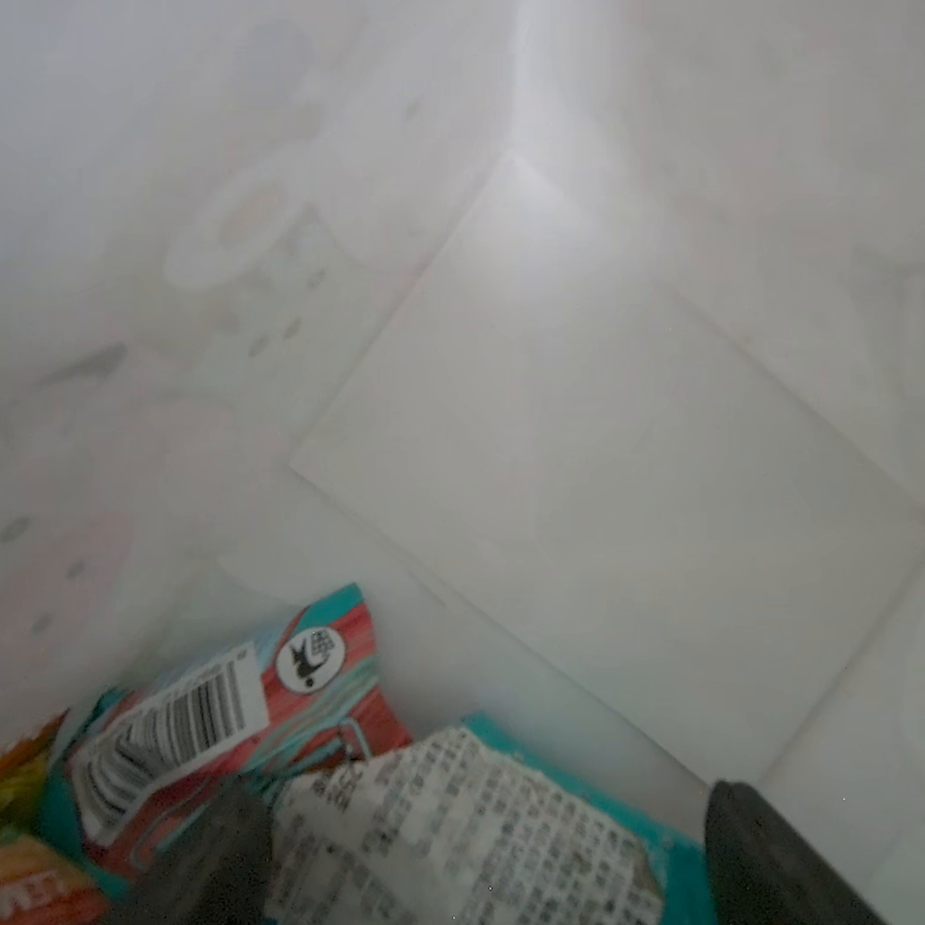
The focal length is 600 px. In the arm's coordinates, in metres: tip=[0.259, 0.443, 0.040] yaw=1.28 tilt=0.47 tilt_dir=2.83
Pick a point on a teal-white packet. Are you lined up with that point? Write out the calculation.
Teal-white packet: at (483, 869)
Where the gripper would land: (492, 816)
Offset right in the image ≈ -0.002 m
Offset up in the image ≈ -0.003 m
Image right, in the arm's axes = (cos(yaw), sin(yaw)) = (cos(1.28), sin(1.28)) = (0.287, 0.958)
Image up, in the arm's axes = (-sin(yaw), cos(yaw)) = (-0.958, 0.287)
Move = offset right · image right + offset up · image up = -0.002 · (0.287, 0.958) + (-0.003) · (-0.958, 0.287) = (0.002, -0.003) m
Target = tip + move = (0.259, 0.443) + (0.002, -0.003) = (0.261, 0.440) m
Length of the move = √(0.002² + (-0.003)²) = 0.004 m
Lined up (within 0.02 m)? 0.004 < 0.02, so yes
